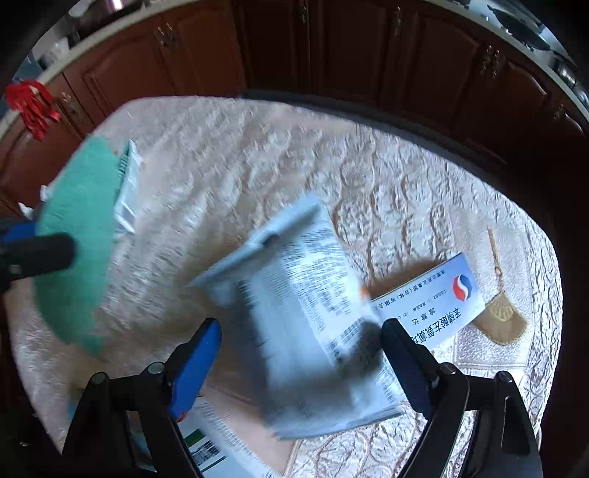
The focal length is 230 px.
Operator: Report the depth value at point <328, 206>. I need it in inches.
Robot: ~6.9 in
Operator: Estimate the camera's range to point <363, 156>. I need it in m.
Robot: ~0.195 m
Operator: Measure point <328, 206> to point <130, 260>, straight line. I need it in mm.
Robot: ~180 mm
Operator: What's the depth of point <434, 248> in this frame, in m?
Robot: ~0.156 m
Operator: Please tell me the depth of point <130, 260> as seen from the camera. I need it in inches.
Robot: ~6.5 in
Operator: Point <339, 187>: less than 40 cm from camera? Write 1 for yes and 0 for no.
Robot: 1
